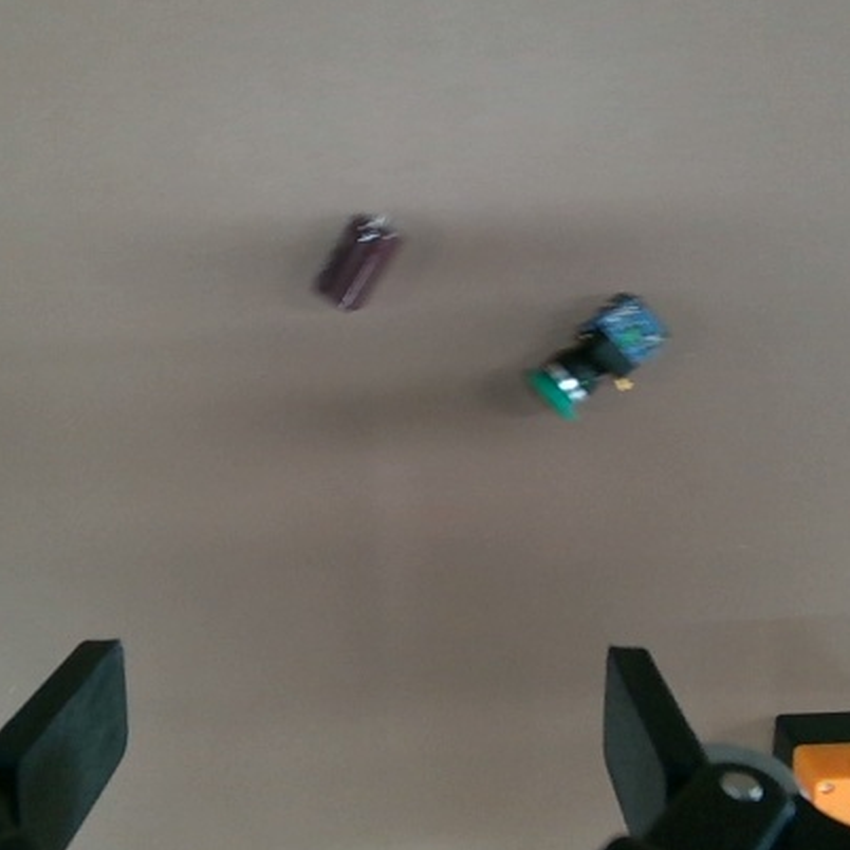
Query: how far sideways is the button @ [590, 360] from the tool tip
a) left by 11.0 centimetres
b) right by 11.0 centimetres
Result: b)
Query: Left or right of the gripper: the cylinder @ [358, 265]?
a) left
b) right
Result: a)
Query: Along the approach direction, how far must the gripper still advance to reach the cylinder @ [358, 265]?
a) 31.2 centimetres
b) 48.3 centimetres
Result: a)
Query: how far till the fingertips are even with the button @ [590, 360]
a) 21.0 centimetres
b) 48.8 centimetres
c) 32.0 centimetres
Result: c)
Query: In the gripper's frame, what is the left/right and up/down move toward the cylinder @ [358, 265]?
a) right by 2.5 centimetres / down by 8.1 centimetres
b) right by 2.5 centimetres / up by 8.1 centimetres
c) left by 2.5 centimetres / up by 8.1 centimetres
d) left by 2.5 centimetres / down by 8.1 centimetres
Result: c)
